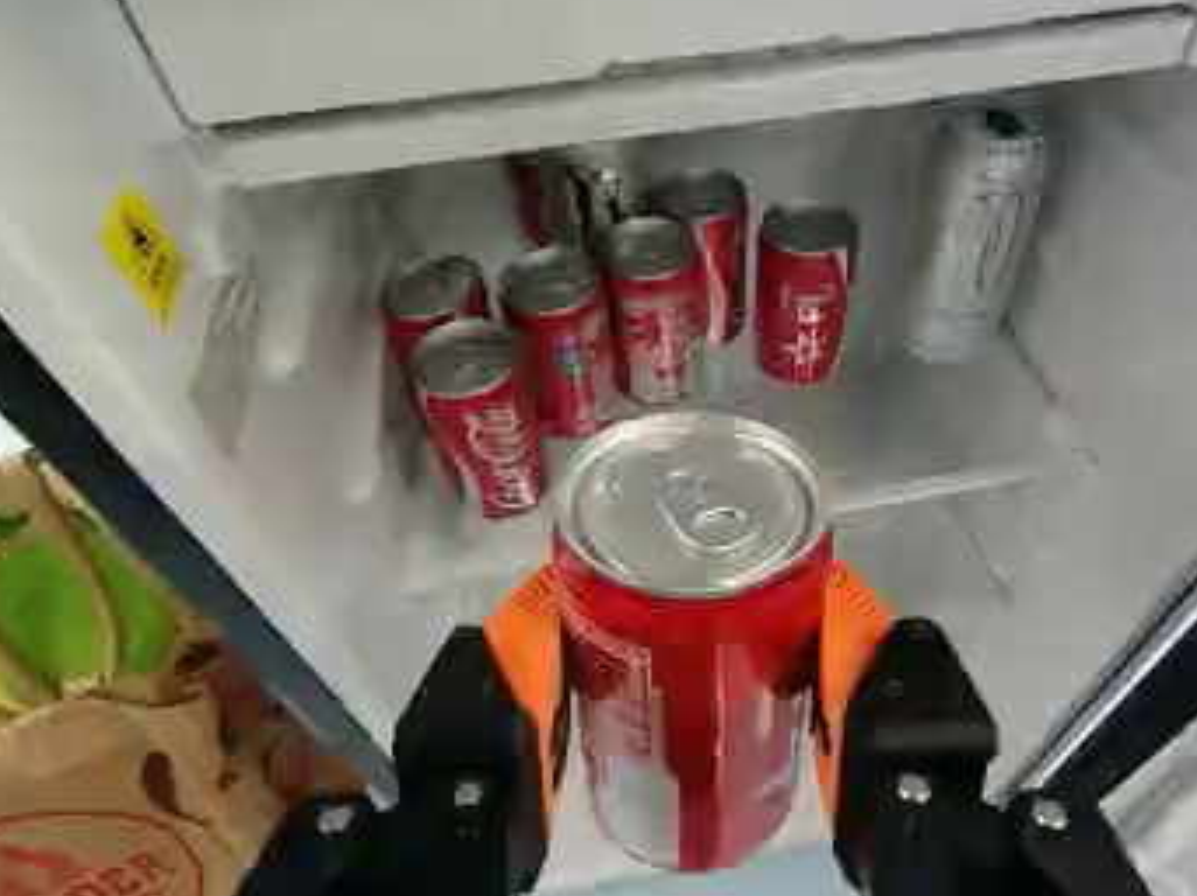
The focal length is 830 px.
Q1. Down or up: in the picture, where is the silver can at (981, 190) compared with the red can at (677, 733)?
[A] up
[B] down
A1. [A] up

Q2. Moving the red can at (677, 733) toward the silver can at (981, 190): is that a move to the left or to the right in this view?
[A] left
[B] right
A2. [B] right

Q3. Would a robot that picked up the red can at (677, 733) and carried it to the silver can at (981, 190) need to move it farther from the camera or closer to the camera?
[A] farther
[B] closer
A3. [A] farther

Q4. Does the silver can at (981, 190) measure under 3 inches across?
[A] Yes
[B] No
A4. [A] Yes

